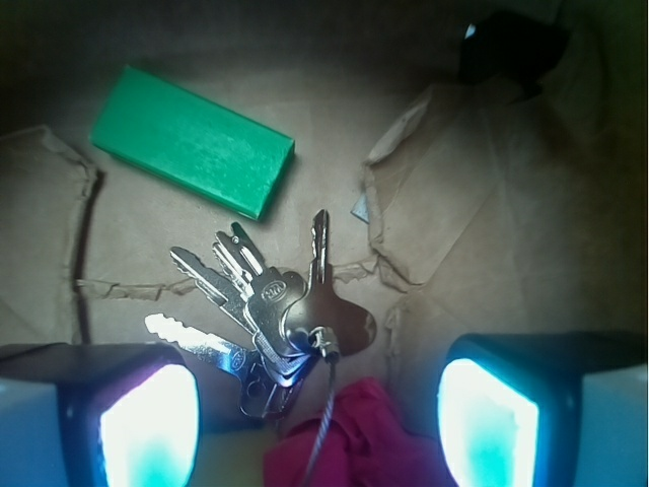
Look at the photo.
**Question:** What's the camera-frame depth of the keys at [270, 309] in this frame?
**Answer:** About 11.3 cm

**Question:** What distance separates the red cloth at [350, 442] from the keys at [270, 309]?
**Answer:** About 4.9 cm

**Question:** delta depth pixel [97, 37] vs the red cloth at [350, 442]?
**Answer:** About 2.7 cm

